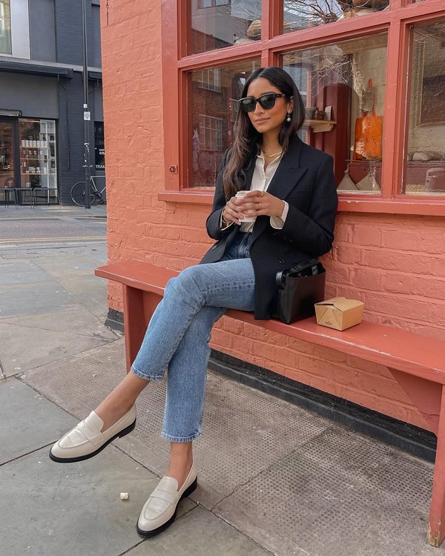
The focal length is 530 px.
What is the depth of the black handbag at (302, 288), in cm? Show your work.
Edges: (299, 264), (299, 320)
True span: about 24.4 cm
Span in the image = 320 - 264 = 56 px
Distance = focal length * true span / span in the image = 530 * 24.4 / 56 = 230.9 cm
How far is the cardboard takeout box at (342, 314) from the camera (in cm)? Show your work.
Edges: (315, 313), (363, 313)
True span: about 20.4 cm
Span in the image = 363 - 315 = 48 px
Distance = focal length * true span / span in the image = 530 * 20.4 / 48 = 225.2 cm
